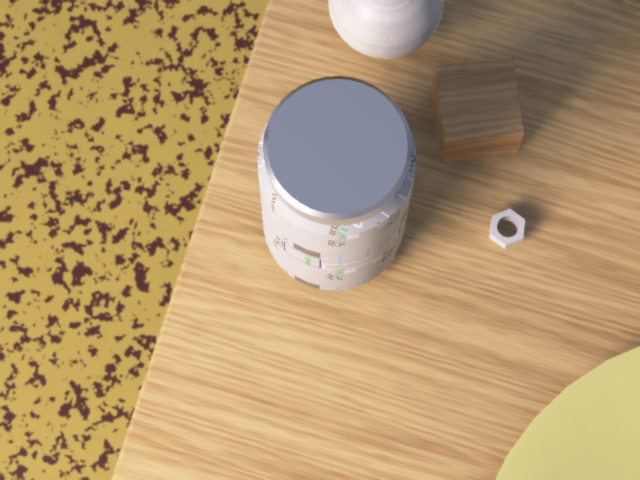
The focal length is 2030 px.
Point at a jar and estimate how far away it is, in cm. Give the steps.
Pixel: (335, 182)
Opposite edges: (260, 189), (414, 176)
Size in the image = √((414 − 260)² + (189 − 176)²) = 155 px
Physical size ≈ 6.7 cm
Depth = focal length × physical size ÷ size in the image = 2030 × 6.7 ÷ 155 = 87.7 cm
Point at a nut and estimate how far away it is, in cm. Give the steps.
Pixel: (509, 217)
Opposite edges: (504, 248), (509, 209)
Size in the image = √((509 − 504)² + (248 − 209)²) = 39 px
Physical size ≈ 1.9 cm
Depth = focal length × physical size ÷ size in the image = 2030 × 1.9 ÷ 39 = 98.9 cm
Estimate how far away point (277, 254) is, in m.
0.968
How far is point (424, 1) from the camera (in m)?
0.974
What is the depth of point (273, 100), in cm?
101.4
